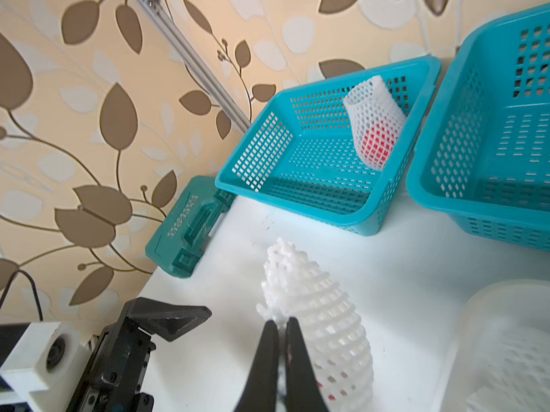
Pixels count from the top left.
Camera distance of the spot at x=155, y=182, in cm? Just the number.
67.9
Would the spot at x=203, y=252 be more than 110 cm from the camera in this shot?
no
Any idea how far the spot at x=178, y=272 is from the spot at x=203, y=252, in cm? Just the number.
6.6
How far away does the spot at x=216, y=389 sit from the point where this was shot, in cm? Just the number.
34.7
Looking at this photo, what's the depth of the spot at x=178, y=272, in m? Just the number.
0.514
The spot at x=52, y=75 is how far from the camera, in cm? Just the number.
49.9
